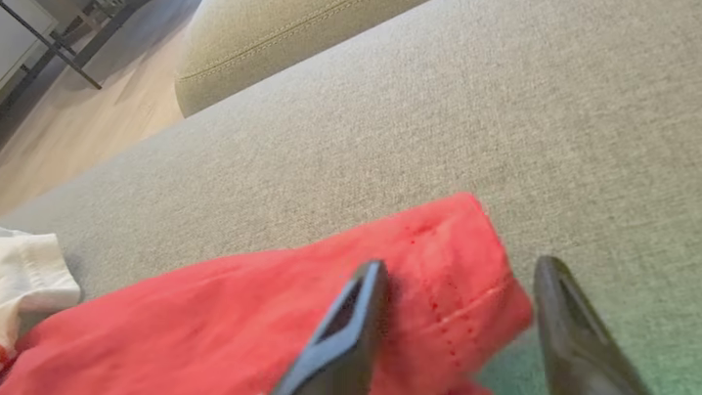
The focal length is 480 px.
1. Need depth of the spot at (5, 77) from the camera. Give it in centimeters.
242.3cm
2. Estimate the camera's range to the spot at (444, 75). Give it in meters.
0.212m
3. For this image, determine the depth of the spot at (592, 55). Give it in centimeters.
16.7cm
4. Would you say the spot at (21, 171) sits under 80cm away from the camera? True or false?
false
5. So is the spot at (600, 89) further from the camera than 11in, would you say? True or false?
false
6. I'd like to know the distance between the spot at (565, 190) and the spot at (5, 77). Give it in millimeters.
2802mm
